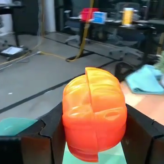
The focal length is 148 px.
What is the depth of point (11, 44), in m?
3.69
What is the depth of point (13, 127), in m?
0.27
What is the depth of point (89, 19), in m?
2.18
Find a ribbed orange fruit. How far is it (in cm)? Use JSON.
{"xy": [94, 119], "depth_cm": 7.5}
